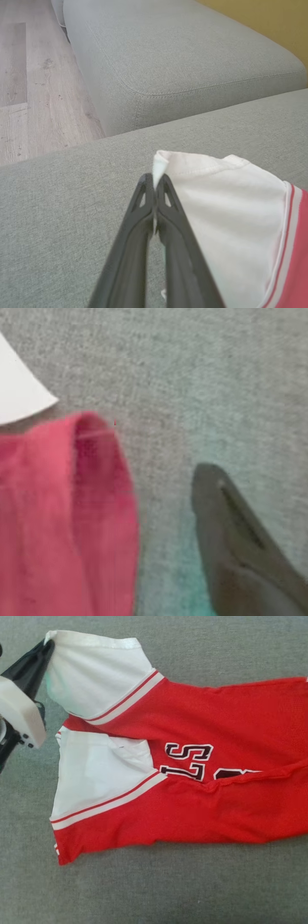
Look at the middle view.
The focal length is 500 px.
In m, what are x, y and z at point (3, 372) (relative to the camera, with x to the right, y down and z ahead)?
(-0.034, -0.020, 0.109)

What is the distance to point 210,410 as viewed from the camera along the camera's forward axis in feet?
0.390

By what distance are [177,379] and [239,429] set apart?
0.018 meters

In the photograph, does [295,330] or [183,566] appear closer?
[183,566]

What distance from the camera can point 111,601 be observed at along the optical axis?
9.4 centimetres

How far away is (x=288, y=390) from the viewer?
126 mm

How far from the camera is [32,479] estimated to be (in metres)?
0.095

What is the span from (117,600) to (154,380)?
5.1cm

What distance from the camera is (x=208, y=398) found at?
4.73 inches

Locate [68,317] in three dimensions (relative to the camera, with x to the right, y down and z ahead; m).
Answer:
(-0.021, -0.035, 0.120)

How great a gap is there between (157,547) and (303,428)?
0.046 metres

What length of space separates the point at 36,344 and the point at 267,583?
0.238ft

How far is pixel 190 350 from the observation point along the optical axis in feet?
0.407

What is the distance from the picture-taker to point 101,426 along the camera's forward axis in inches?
4.15

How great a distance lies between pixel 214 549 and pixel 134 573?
0.018m

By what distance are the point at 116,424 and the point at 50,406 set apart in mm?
15

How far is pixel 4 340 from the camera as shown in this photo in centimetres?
11.3

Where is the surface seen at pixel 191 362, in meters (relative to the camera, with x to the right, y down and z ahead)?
(0.009, -0.024, 0.123)

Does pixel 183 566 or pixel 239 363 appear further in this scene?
pixel 239 363

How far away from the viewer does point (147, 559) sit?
0.102 metres
